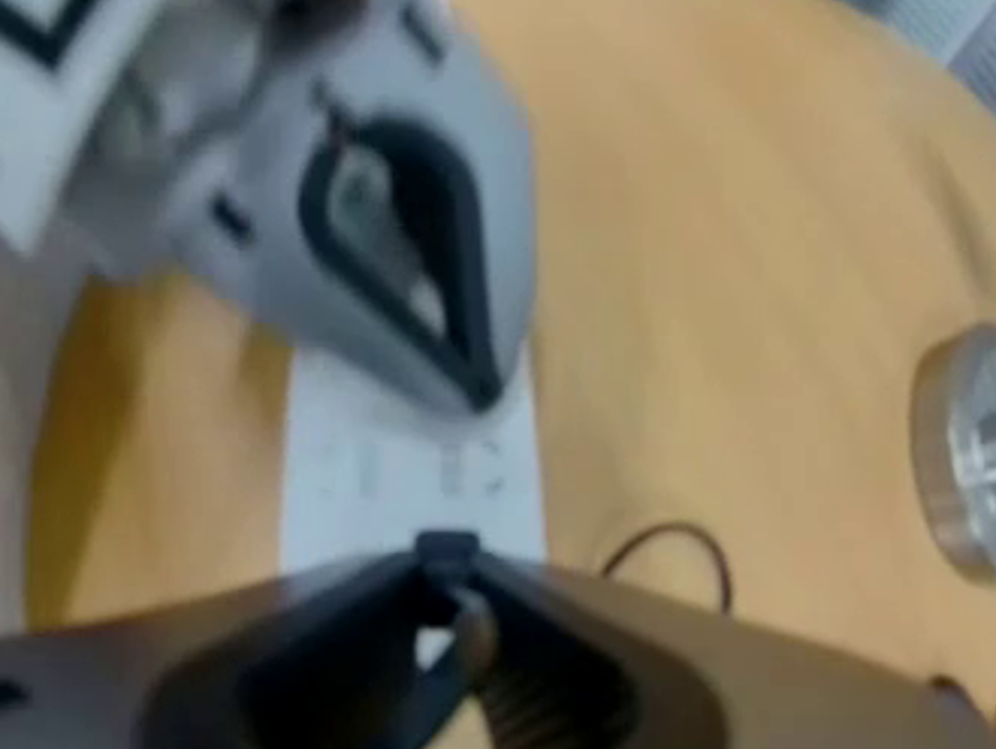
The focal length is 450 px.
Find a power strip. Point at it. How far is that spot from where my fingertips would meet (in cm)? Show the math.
Where the fingertips would meet: pixel (415, 548), depth ≈ 10.7 cm
Power strip: pixel (418, 478), depth ≈ 15.5 cm
Forward = object depth - fingertip depth = 15.5 - 10.7 = 4.8 cm
Right of the fingertips ≈ -0.2 cm
Down from the fingertips ≈ -0.3 cm
Distance = √(forward² + right² + down²) = √(4.8² + (-0.2)² + (-0.3)²) = 4.8 cm
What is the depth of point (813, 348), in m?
0.196
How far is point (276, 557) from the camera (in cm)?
16.5
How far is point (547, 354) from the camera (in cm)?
19.3
